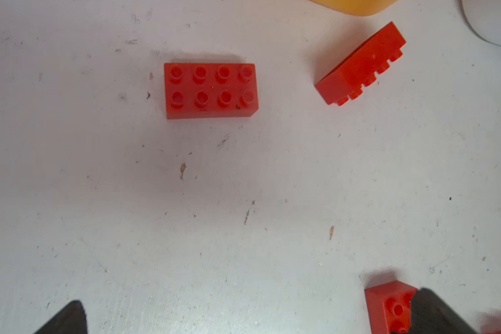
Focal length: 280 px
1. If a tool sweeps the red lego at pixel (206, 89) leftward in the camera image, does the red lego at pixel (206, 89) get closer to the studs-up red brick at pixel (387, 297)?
No.
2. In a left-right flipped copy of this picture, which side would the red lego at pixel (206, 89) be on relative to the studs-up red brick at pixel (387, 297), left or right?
Right.
